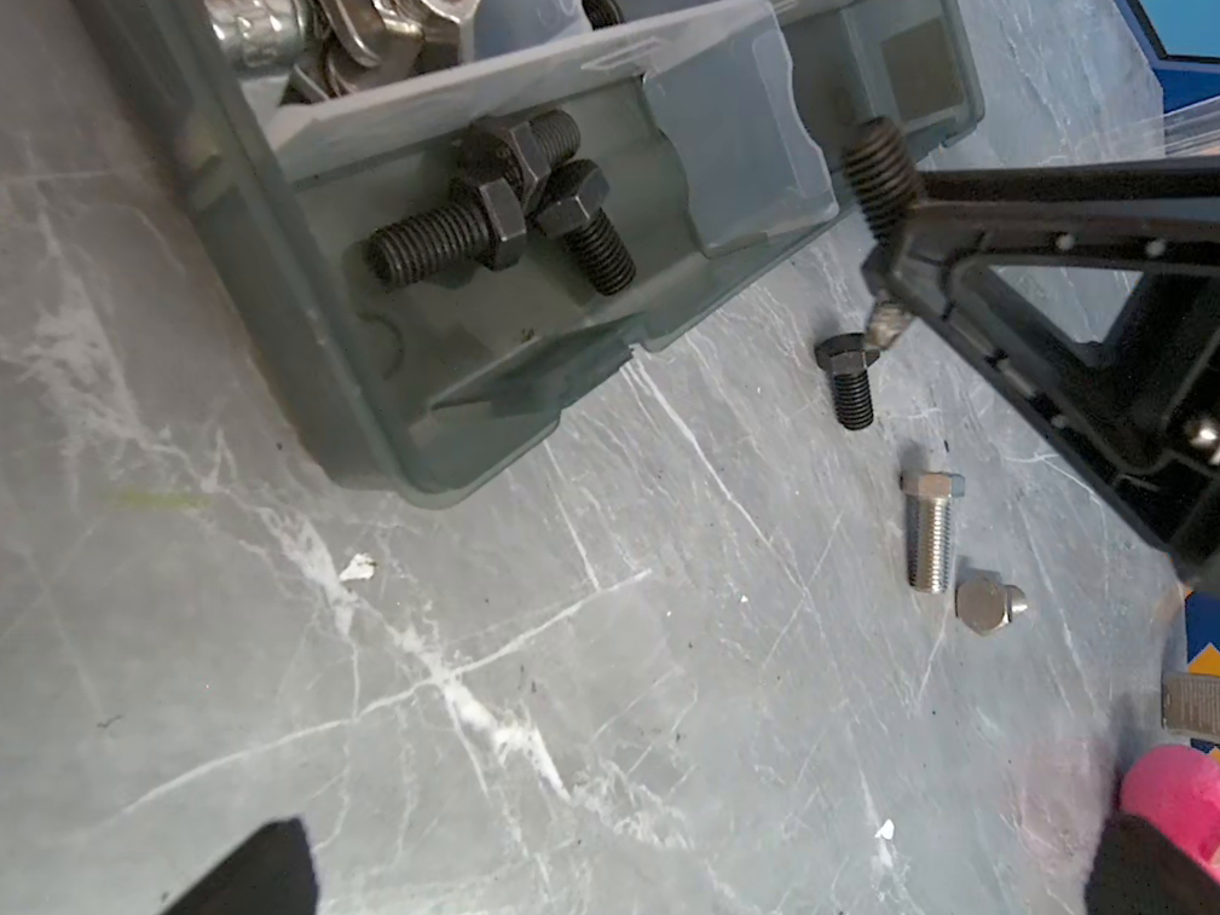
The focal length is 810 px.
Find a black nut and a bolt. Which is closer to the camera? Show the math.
Black nut: pixel (578, 192), depth ~ 21.5 cm
Bolt: pixel (844, 353), depth ~ 32.4 cm
Compare the depths: 21.5 < 32.4
Closer: black nut
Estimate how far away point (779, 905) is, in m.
0.28
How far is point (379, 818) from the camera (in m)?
0.19
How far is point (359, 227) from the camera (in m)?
0.19
